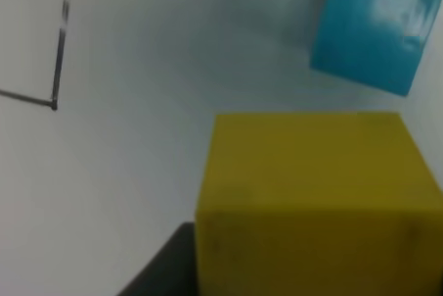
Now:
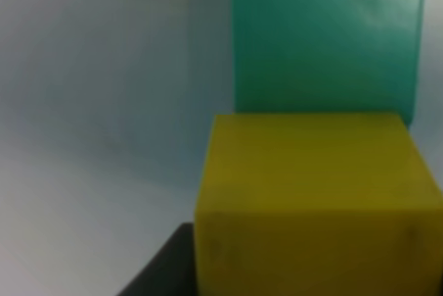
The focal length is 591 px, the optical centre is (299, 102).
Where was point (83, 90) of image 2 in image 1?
out of view
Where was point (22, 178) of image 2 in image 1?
[168, 2]
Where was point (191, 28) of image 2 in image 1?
out of view
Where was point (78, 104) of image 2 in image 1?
out of view
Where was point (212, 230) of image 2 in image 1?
on the gripper
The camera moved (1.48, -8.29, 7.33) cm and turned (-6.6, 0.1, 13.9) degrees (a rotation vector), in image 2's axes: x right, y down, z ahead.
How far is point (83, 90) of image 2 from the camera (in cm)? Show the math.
In image 1: out of view, so can't triangulate
Estimated depth ≈ 17.7 cm
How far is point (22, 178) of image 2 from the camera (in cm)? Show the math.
In image 1: (168, 2)
Lens distortion: small
Without the rotation = (168, 2) rotated by (6.6, -0.1, -13.9) degrees = (135, -33)
Shift in y = -33 - 178 = -211 px
Pixels from centre = -33 - 102 = -135 px
Depth = (focal length * move down - pixels from centre * move ahead) / shift = (591 * (-8.29) - (-135) * 7.33) / (-211) = (-4899.39 - (-989.55)) / (-211) = -3909.84 / (-211) = 18.5 cm
